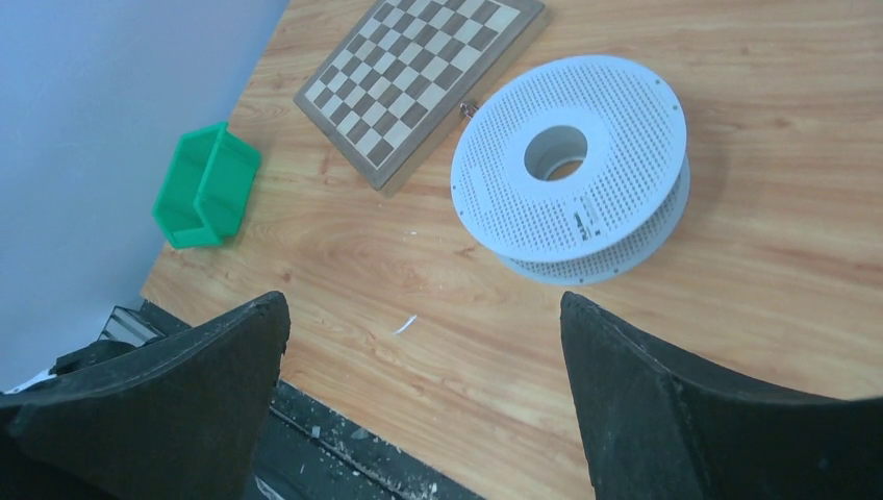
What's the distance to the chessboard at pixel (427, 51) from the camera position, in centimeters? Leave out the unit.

58

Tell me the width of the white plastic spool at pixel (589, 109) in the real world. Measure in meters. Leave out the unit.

0.19

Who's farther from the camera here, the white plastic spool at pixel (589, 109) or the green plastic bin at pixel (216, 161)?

green plastic bin

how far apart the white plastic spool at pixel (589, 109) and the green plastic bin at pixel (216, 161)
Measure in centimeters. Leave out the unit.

53

